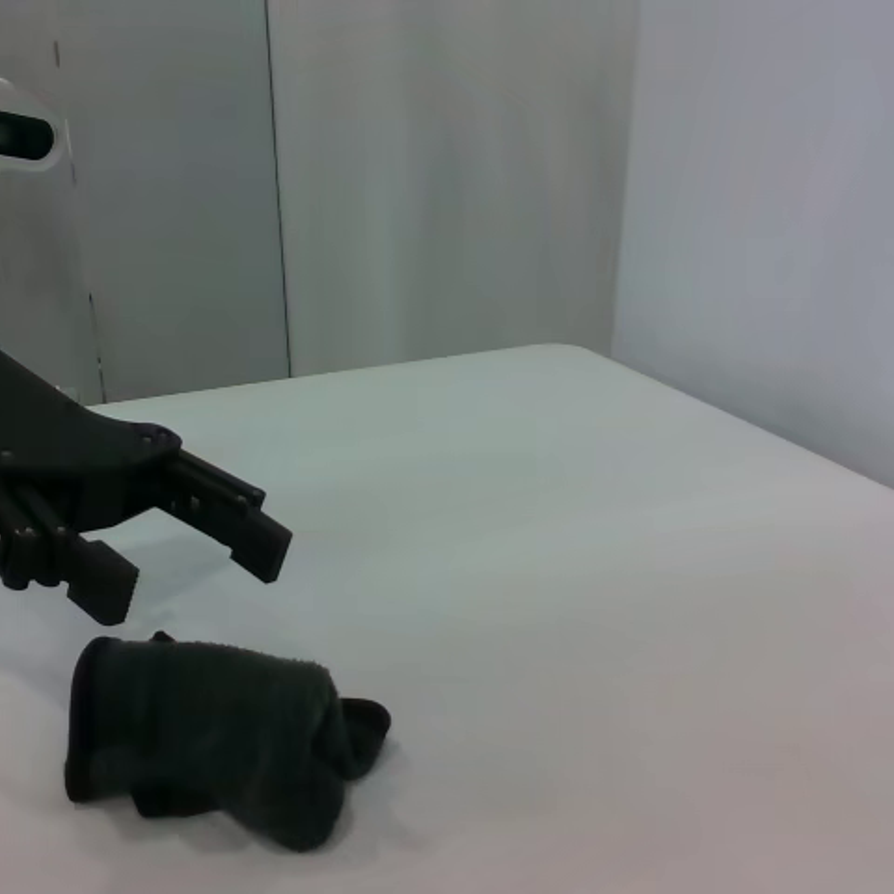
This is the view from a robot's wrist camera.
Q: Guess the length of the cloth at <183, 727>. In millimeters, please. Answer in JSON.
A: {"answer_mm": 103}
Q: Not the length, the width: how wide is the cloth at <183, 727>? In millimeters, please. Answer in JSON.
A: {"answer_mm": 52}
